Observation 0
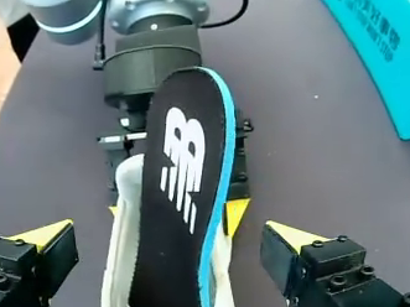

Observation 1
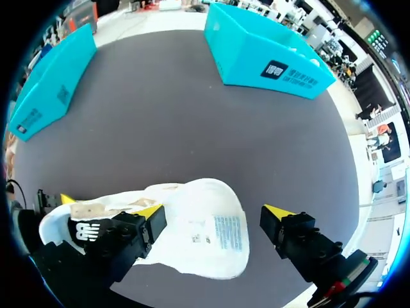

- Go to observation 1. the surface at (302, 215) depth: 7 cm
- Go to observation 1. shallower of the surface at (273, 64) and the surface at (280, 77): the surface at (273, 64)
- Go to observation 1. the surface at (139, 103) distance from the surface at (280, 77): 32 cm
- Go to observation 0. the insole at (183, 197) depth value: 13 cm
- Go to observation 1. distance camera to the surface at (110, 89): 21 cm
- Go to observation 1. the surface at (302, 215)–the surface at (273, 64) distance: 29 cm
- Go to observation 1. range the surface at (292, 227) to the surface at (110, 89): 37 cm
